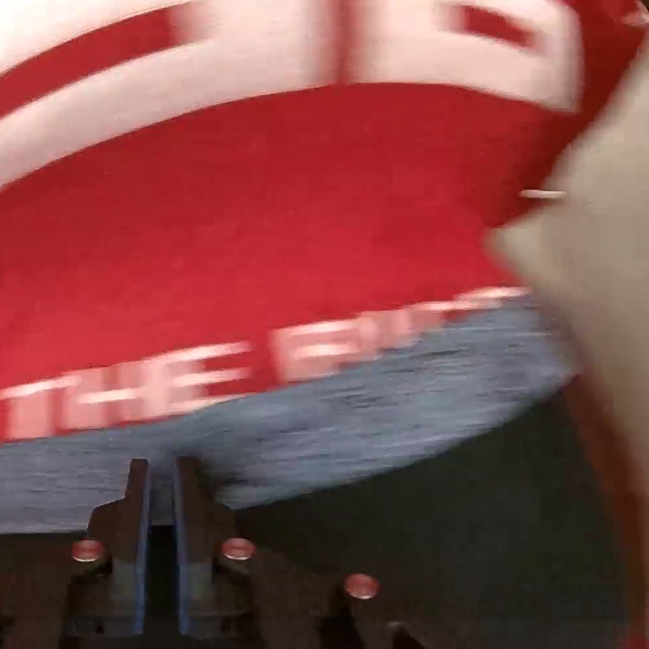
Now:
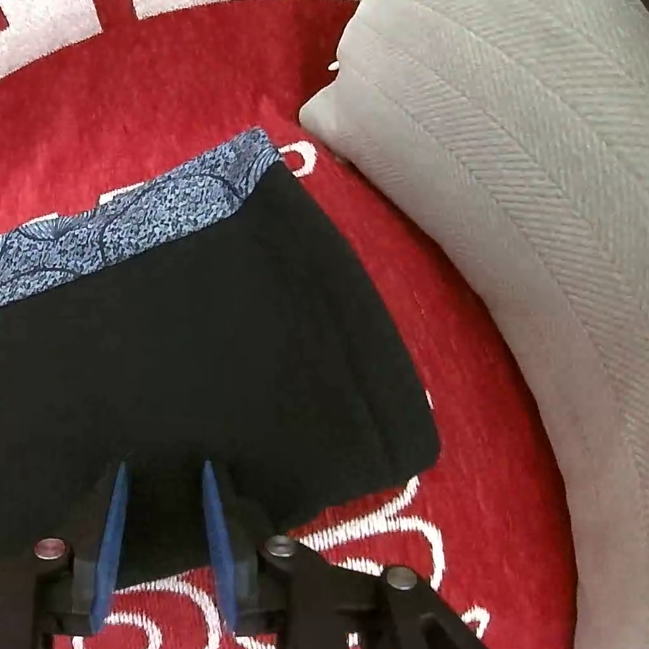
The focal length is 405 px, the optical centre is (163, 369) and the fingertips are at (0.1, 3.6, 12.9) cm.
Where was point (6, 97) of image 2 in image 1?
[151, 154]
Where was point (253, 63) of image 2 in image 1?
[472, 169]
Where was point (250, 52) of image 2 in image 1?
[468, 155]
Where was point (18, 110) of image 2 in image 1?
[166, 177]
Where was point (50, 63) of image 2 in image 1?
[225, 116]
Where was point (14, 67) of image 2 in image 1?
[171, 112]
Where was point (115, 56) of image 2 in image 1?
[316, 126]
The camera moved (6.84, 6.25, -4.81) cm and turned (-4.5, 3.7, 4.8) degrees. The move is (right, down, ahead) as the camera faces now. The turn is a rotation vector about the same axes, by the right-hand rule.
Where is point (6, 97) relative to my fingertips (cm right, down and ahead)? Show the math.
Match in image 1: (151, 154)
Lens distortion: too large to triangulate
Depth by eye ≈ 17.5 cm
Right of the camera ≈ -8.7 cm
Down from the camera ≈ -15.1 cm
Offset = (right, down, depth) - fingertips = (-8.7, -15.1, 17.5) - (0.1, 3.6, 12.9) = (-8.8, -18.7, 4.6) cm
Between the fingers? no
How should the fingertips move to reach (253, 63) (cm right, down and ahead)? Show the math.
Match in image 1: (472, 169)
Lens distortion: too large to triangulate
Depth by eye ≈ 17.6 cm
Right of the camera ≈ 5.1 cm
Down from the camera ≈ -17.2 cm
Offset = (right, down, depth) - fingertips = (5.1, -17.2, 17.6) - (0.1, 3.6, 12.9) = (5.0, -20.8, 4.7) cm
Between the fingers? no
